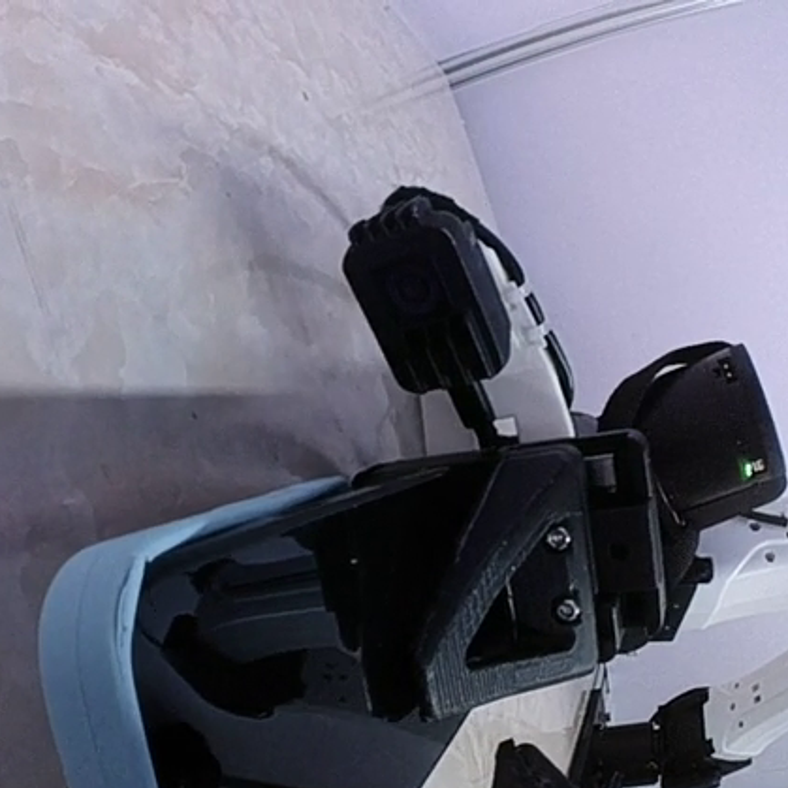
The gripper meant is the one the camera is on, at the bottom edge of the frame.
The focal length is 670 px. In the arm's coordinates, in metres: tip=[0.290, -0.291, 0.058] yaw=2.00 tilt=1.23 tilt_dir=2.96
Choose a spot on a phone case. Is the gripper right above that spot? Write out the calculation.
Phone case: pixel (91, 694)
Where the gripper would land: (96, 765)
Error right in the picture ≈ -0.043 m
Error up in the picture ≈ 0.011 m
Picture right, in the arm's axes = (cos(yaw), sin(yaw)) = (cos(2.00), sin(2.00)) = (-0.416, 0.909)
Picture up, in the arm's axes = (-sin(yaw), cos(yaw)) = (-0.909, -0.416)
Move = error right × picture right + error up × picture up = -0.043 × (-0.416, 0.909) + 0.011 × (-0.909, -0.416) = (0.008, -0.044) m
New position = tip + move = (0.290, -0.291) + (0.008, -0.044) = (0.298, -0.335) m
Length of the move = √(0.008² + (-0.044)²) = 0.045 m
Lined up (within 0.02 m)? 0.045 ≥ 0.02, so no
